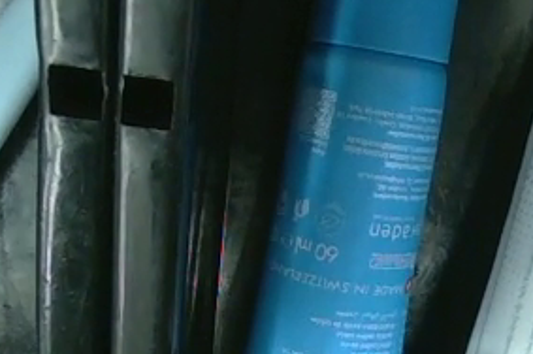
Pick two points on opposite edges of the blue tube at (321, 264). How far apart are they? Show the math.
Actual span ≈ 3.0 cm
Opposite edges: (268, 257), (411, 276)
Apparent span = sqrt((411 - 268)^2 + (276 - 257)^2) = 144 px
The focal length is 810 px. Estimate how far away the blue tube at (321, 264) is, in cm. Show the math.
Distance = focal length * actual span / apparent span = 810 * 3.0 / 144 = 16.9 cm
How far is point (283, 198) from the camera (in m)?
0.164
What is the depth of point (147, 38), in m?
0.107
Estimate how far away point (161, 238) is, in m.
0.121
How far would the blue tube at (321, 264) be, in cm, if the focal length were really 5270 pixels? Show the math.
Distance = focal length * actual span / apparent span = 5270 * 3.0 / 144 = 109.8 cm
